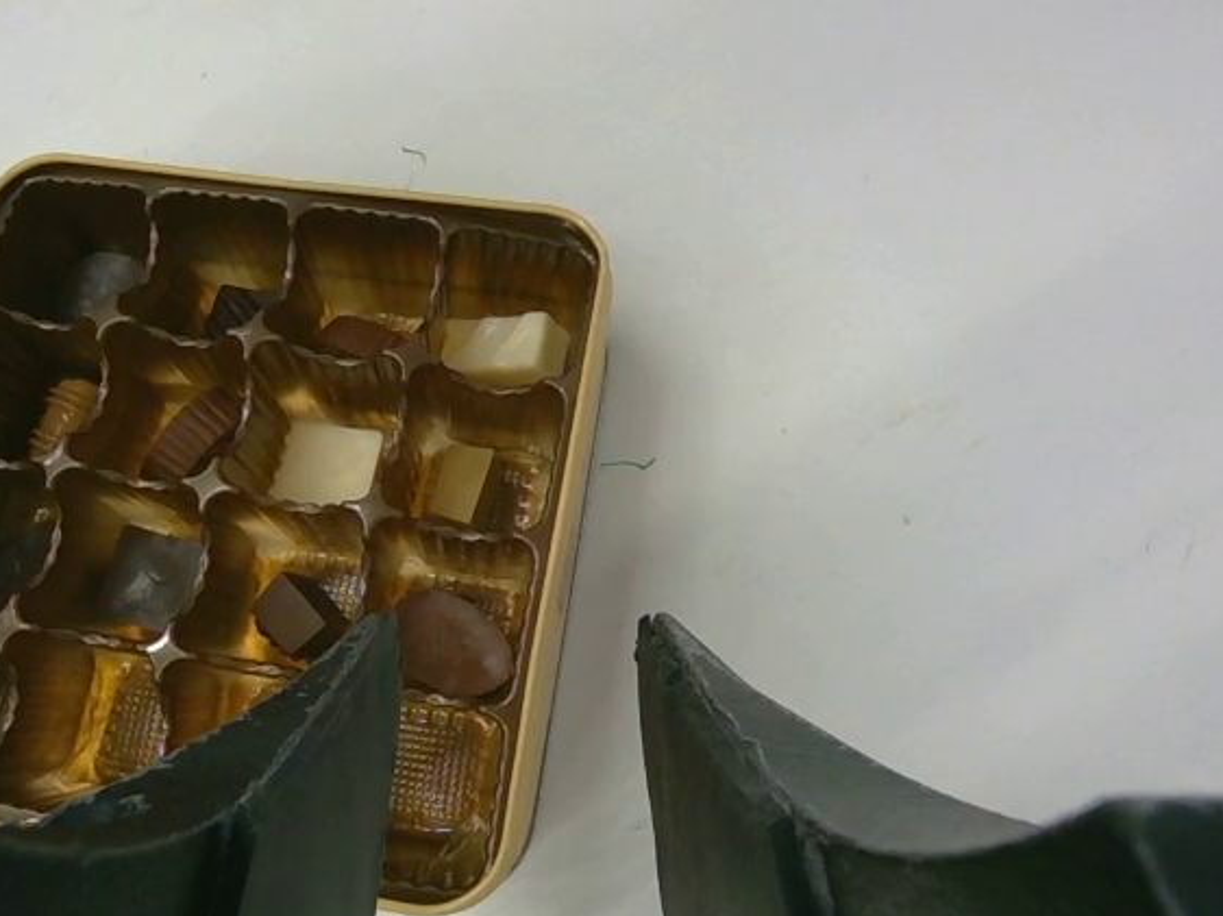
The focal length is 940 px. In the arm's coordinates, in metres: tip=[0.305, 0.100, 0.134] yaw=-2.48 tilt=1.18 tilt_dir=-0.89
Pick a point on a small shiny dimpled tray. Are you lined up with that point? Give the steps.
Small shiny dimpled tray: at (257, 390)
Going straight down, the gripper lands at: (534, 687)
Gap right in the image ~ -0.074 m
Gap up in the image ~ 0.081 m
Image right, in the arm's axes = (cos(yaw), sin(yaw)) = (cos(-2.48), sin(-2.48)) = (-0.789, -0.614)
Image up, in the arm's axes = (-sin(yaw), cos(yaw)) = (0.614, -0.789)
Move = gap right * image right + gap up * image up = -0.074 * (-0.789, -0.614) + 0.081 * (0.614, -0.789) = (0.108, -0.018) m
Target = tip + move = (0.305, 0.100) + (0.108, -0.018) = (0.413, 0.082) m
Distance to move = sqrt(0.108**2 + (-0.018)**2) = 0.109 m
Lined up (within 0.02 m)? 0.109 >= 0.02, so no
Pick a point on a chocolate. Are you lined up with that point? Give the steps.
Chocolate: at (458, 651)
Going straight down, the gripper lands at: (534, 687)
Gap right in the image ~ -0.022 m
Gap up in the image ~ 0.013 m
Image right, in the arm's axes = (cos(yaw), sin(yaw)) = (cos(-2.48), sin(-2.48)) = (-0.789, -0.614)
Image up, in the arm's axes = (-sin(yaw), cos(yaw)) = (0.614, -0.789)
Move = gap right * image right + gap up * image up = -0.022 * (-0.789, -0.614) + 0.013 * (0.614, -0.789) = (0.025, 0.003) m
Target = tip + move = (0.305, 0.100) + (0.025, 0.003) = (0.330, 0.103) m
Distance to move = sqrt(0.025**2 + 0.003**2) = 0.025 m
Lined up (within 0.02 m)? 0.025 >= 0.02, so no
